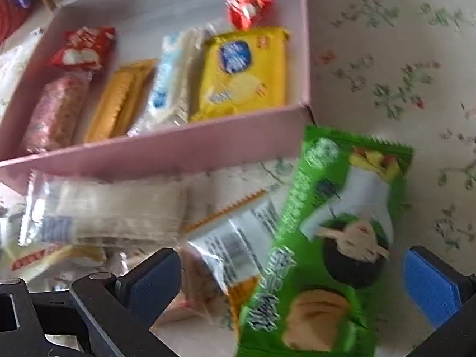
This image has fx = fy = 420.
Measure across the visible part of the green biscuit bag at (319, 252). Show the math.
Real size ≈ 4.7 cm
Opposite edges: (273, 244), (385, 265)
Apparent size = √((385 − 273)² + (265 − 244)²) = 114 px
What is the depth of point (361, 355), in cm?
15.2
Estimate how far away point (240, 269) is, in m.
0.197
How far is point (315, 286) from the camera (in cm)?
15.7
